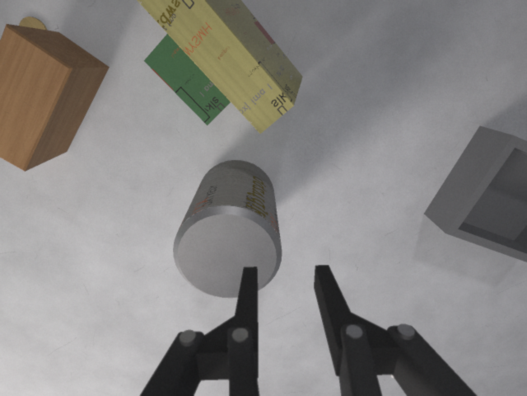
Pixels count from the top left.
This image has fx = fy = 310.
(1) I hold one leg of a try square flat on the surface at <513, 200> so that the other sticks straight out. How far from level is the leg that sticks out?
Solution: 90 deg.
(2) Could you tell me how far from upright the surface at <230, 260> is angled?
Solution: 90 deg.
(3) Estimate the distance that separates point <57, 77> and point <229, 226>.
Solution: 0.15 metres.
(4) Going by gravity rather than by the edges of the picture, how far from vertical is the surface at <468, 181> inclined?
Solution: 0 deg.
